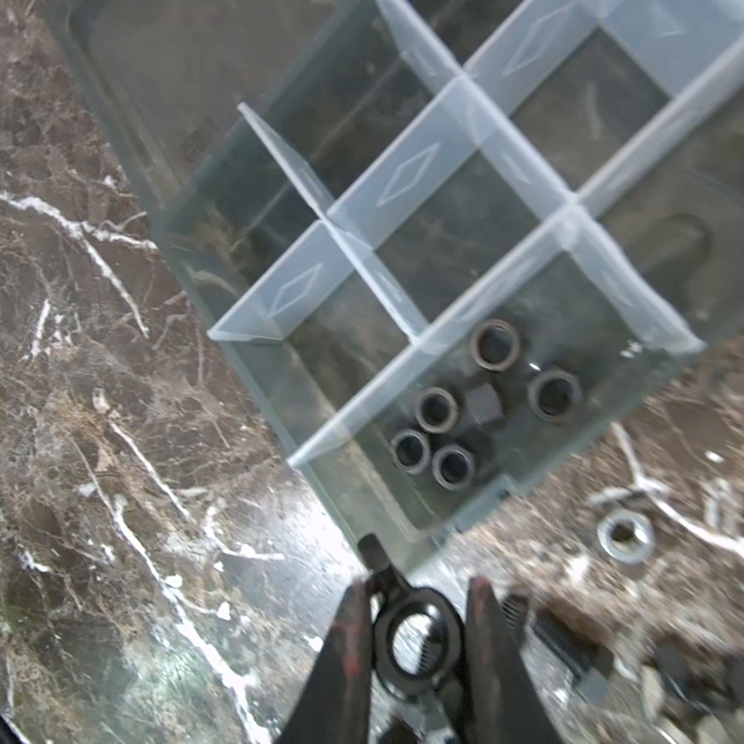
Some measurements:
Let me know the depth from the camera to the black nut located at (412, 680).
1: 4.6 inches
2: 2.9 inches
2
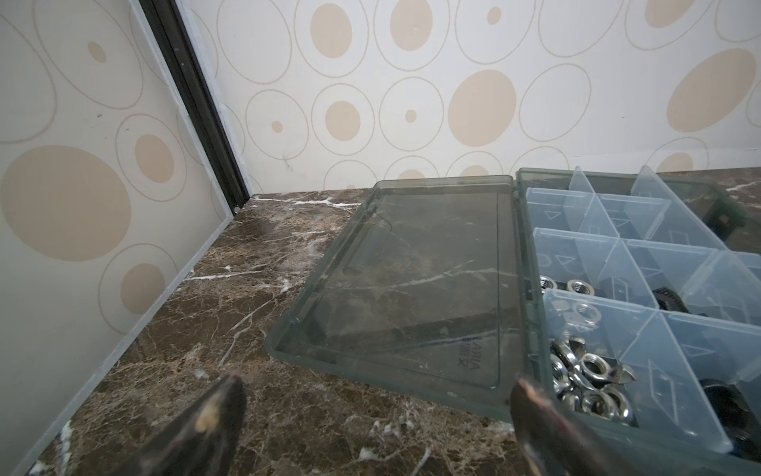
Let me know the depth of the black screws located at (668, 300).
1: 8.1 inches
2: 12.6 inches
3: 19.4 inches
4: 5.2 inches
1
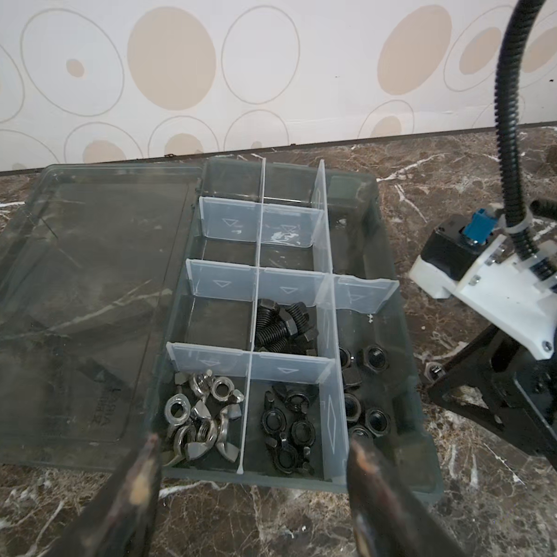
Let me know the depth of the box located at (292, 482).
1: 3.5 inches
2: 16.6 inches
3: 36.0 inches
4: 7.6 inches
4
